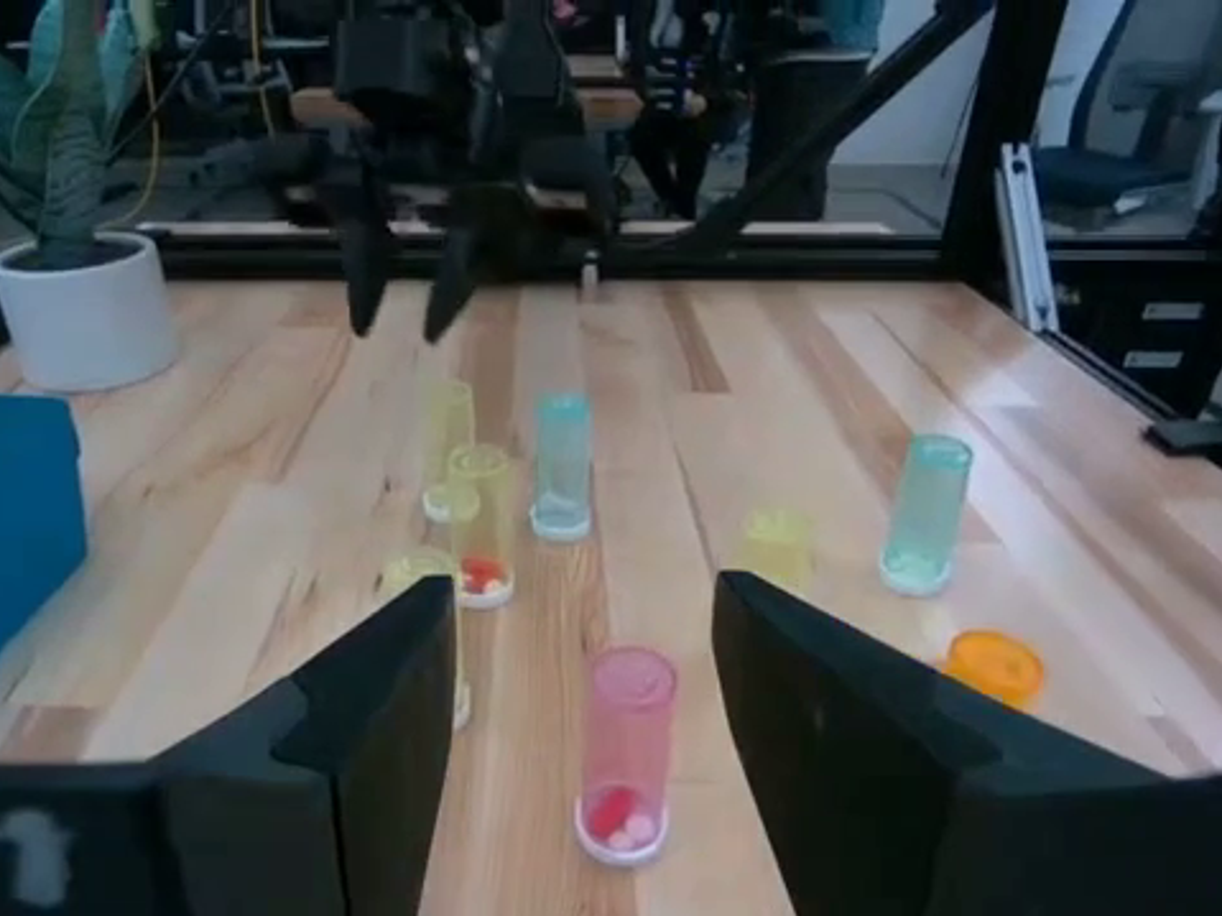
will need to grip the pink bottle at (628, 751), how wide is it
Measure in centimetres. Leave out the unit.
2.2
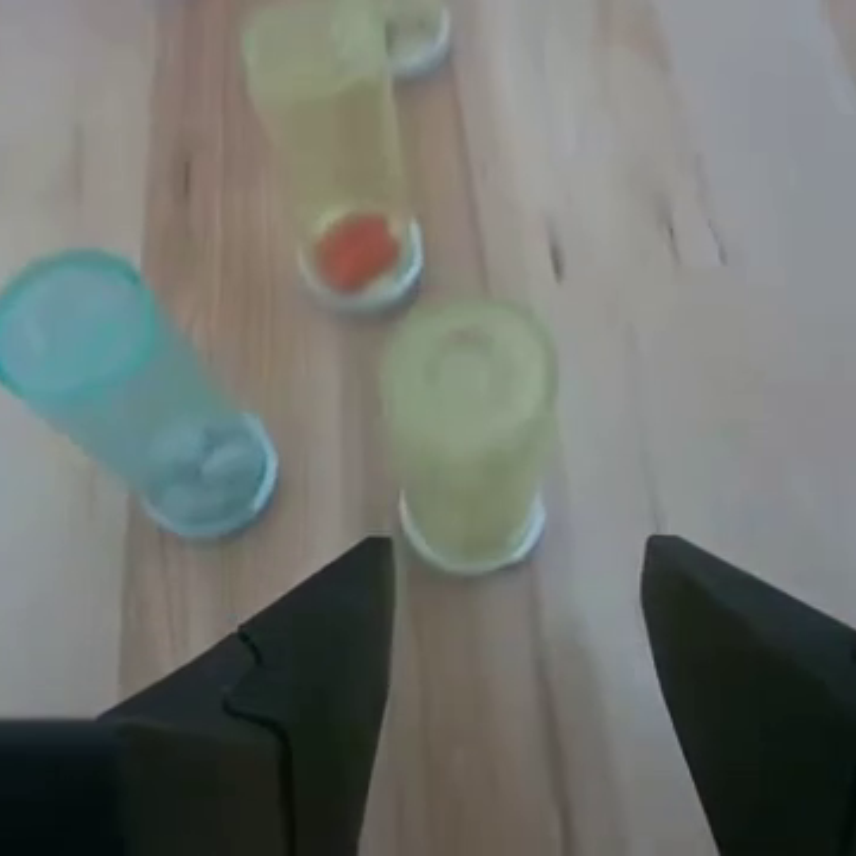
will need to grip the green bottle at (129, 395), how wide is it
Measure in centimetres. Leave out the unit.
2.2
